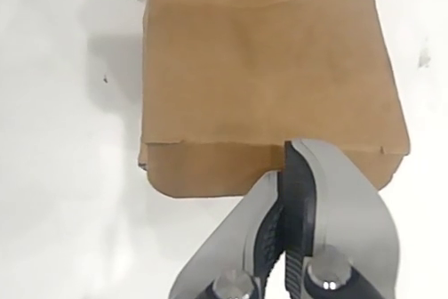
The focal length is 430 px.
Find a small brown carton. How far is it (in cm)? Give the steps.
Location: (267, 55)
Opposite edges: (142, 60), (391, 68)
Apparent span = √((391 - 142)² + (68 - 60)²) = 249 px
Real span ≈ 7.7 cm
Distance = focal length × real span / apparent span = 430 × 7.7 / 249 = 13.3 cm
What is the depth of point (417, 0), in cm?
26.1
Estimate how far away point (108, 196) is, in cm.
22.1
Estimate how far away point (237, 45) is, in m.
0.126
